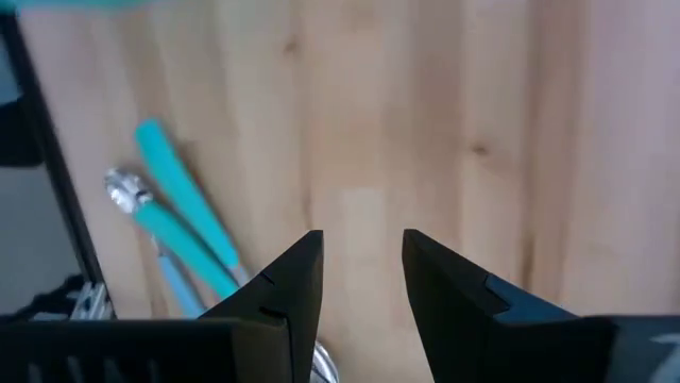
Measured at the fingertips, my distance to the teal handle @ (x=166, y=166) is 168 millimetres.
